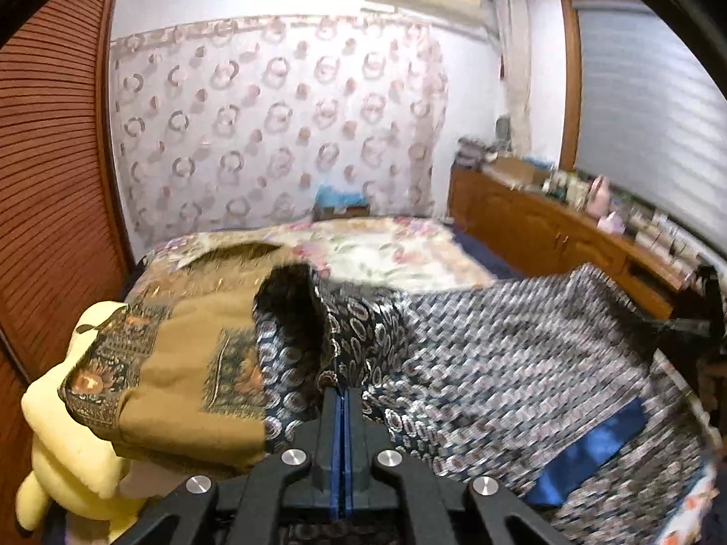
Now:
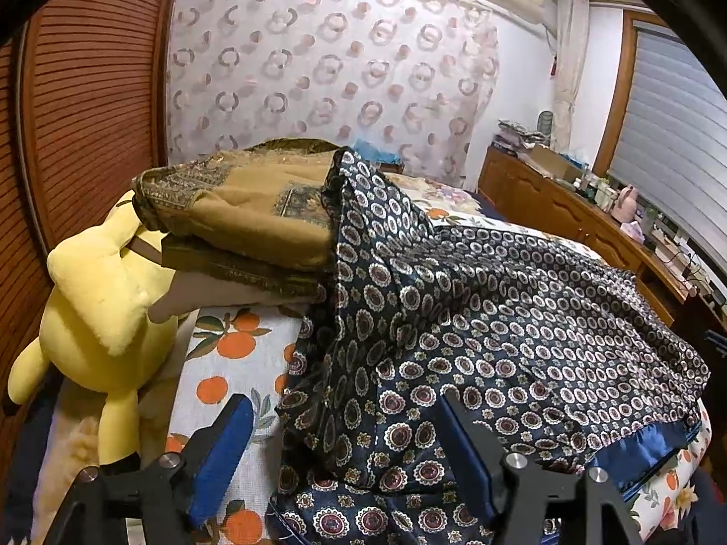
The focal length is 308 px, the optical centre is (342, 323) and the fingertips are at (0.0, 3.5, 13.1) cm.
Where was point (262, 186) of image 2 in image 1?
[192, 350]
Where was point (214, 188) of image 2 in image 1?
[142, 368]
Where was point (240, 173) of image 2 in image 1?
[169, 328]
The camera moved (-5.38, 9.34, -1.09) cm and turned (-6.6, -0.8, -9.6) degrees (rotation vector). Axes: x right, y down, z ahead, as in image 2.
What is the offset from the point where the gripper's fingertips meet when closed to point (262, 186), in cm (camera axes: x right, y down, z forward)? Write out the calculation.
Match in image 1: (192, 350)
Lens distortion: too large to triangulate
Depth ≈ 23.7 cm
Right of the camera ≈ -6.8 cm
Down from the camera ≈ -11.7 cm
Offset = (right, down, depth) - fingertips = (-6.8, -11.7, 23.7) - (0.0, 3.5, 13.1) = (-6.8, -15.2, 10.6) cm
Is that point where the fingertips would close? no
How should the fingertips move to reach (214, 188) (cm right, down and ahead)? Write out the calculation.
Match in image 1: (142, 368)
Lens distortion: too large to triangulate
Depth ≈ 21.1 cm
Right of the camera ≈ -10.1 cm
Down from the camera ≈ -10.7 cm
Offset = (right, down, depth) - fingertips = (-10.1, -10.7, 21.1) - (0.0, 3.5, 13.1) = (-10.1, -14.2, 8.0) cm
Is that point where the fingertips would close? no
